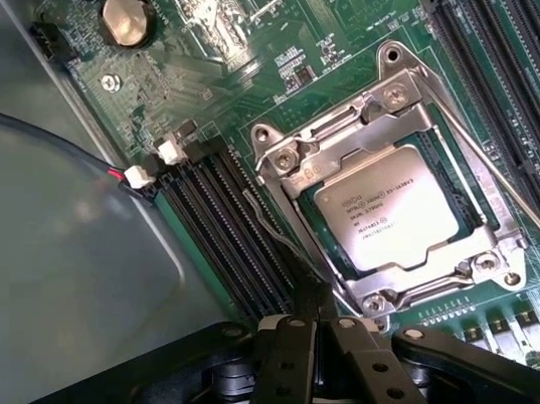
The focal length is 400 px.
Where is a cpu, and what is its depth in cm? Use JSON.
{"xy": [389, 206], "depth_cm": 14.7}
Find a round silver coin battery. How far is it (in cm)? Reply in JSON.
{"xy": [127, 18], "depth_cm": 15.4}
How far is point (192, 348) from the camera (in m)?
0.095
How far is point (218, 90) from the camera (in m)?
0.159
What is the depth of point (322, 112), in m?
0.151
